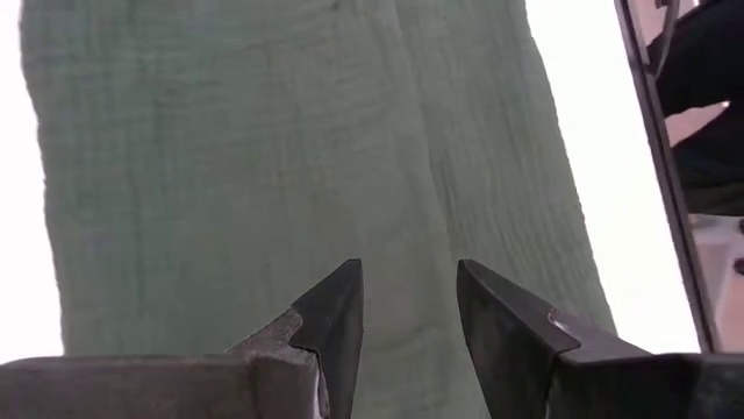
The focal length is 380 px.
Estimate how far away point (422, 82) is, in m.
0.20
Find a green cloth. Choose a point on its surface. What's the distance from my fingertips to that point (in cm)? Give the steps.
Where the fingertips would meet: pixel (410, 279), depth ≈ 11.0 cm
Green cloth: pixel (290, 151), depth ≈ 18.3 cm
Ahead = object depth - fingertip depth = 18.3 - 11.0 = 7.3 cm
Right of the fingertips ≈ -5.2 cm
Down from the fingertips ≈ -4.9 cm
Distance = sqrt(ahead^2 + right^2 + down^2) = sqrt(7.3^2 + (-5.2)^2 + (-4.9)^2) = 10.2 cm
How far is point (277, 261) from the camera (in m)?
0.17
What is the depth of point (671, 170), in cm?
25.2
